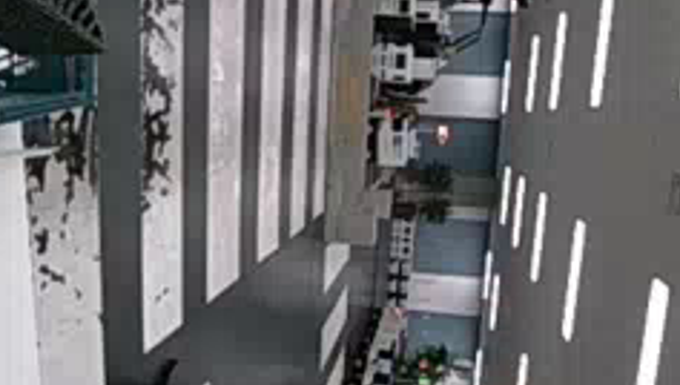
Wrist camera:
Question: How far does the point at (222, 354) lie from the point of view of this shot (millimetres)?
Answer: 3651 millimetres

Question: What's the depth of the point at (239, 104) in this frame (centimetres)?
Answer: 369.7 centimetres

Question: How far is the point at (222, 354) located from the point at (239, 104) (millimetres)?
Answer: 1484 millimetres

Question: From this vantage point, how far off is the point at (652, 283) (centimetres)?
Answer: 411.8 centimetres

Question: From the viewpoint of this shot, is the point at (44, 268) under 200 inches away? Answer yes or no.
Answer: Yes

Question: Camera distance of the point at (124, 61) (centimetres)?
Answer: 235.2 centimetres

